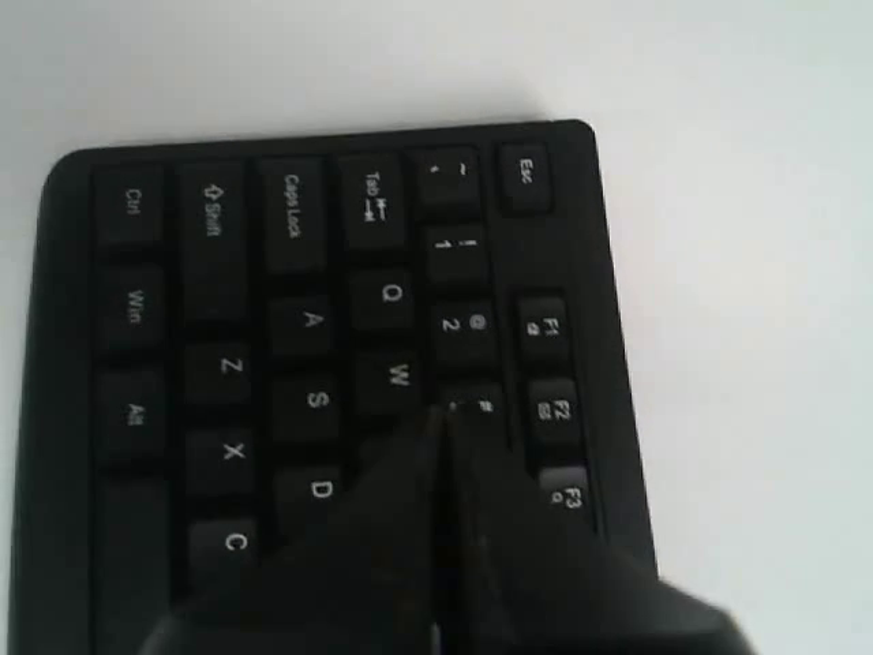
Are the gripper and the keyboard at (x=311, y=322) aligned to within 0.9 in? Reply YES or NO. NO
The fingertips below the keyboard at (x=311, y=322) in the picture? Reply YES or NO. YES.
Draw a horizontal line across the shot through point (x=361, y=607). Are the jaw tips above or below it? Above.
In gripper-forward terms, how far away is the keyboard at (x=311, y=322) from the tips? About 43 mm.
